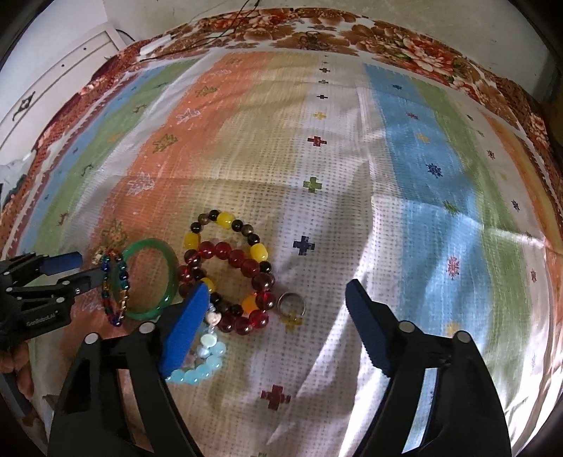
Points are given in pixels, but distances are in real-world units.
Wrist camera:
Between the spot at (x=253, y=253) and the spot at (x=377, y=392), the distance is 139 mm.
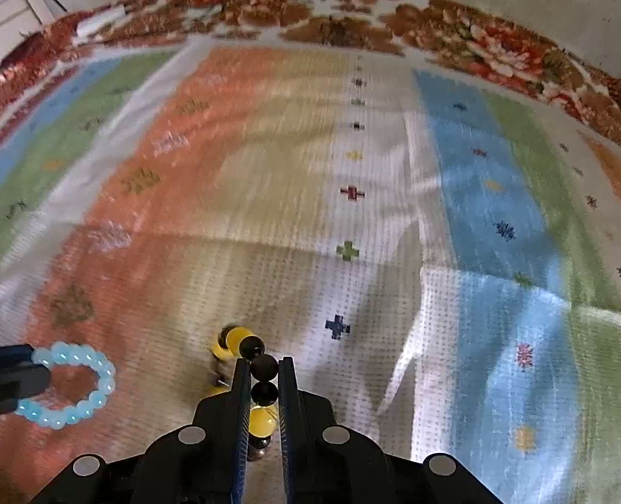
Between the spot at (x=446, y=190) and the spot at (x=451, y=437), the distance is 208 mm.
